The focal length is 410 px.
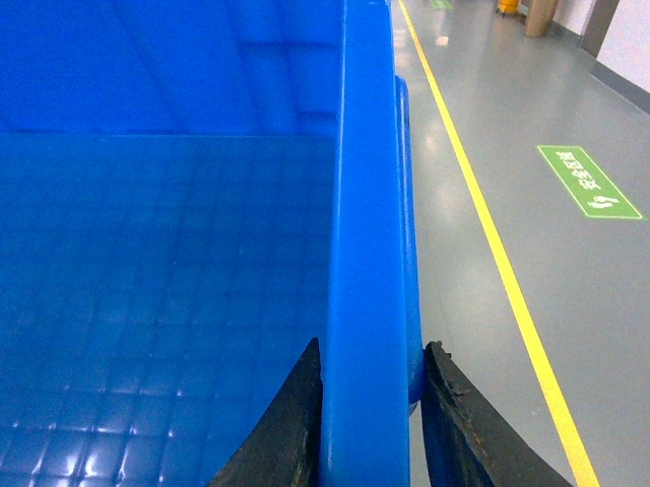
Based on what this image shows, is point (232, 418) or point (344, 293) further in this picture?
point (232, 418)

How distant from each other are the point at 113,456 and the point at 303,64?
0.780 feet

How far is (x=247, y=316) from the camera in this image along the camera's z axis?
0.24 metres

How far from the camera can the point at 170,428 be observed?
0.22 meters

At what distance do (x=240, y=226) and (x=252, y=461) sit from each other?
223 mm

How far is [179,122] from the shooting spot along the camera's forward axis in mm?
294

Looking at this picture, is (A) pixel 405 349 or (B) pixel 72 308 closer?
(A) pixel 405 349

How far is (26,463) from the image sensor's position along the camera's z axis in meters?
0.21

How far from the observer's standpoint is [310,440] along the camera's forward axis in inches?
2.64

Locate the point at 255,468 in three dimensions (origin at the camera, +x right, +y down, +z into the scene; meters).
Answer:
(-0.012, 0.032, 0.061)

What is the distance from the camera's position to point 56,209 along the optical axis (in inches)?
11.25

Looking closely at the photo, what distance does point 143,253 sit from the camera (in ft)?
0.88

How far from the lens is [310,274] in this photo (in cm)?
25.6

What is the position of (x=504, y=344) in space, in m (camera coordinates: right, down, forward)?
(0.557, 0.298, 1.327)

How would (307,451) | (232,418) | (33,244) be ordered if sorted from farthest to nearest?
(33,244)
(232,418)
(307,451)

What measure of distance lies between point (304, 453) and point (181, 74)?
0.25 m
